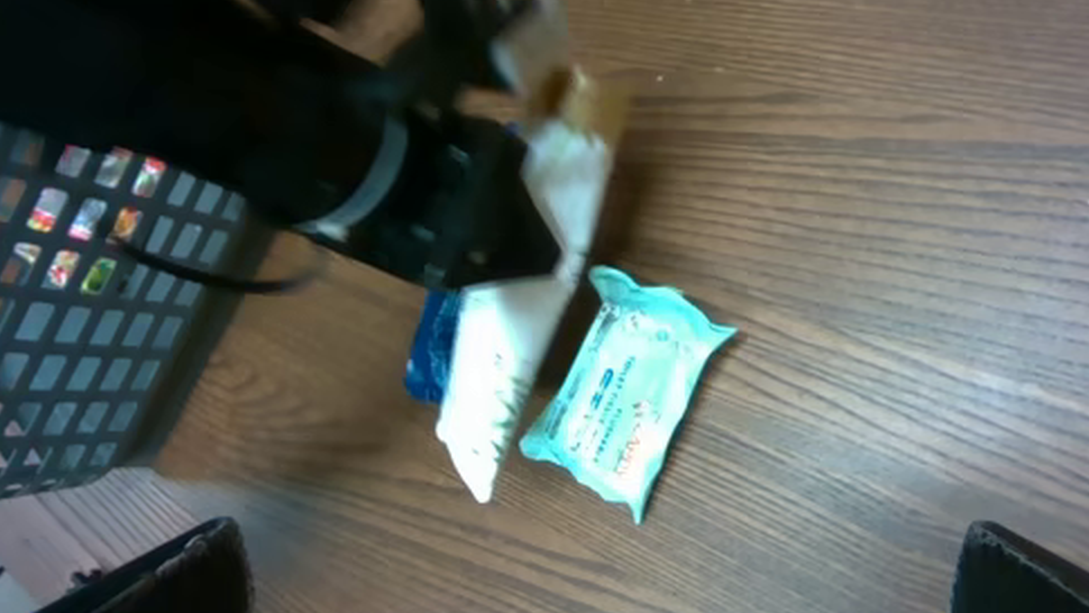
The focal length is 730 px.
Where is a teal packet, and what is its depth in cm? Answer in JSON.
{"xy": [600, 432], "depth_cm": 39.6}
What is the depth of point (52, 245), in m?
0.463
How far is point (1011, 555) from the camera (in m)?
0.082
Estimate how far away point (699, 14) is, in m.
0.446
